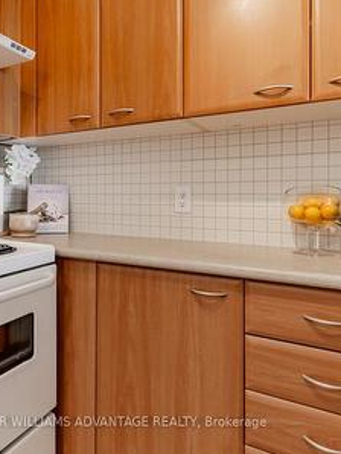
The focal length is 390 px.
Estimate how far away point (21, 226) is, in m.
1.806
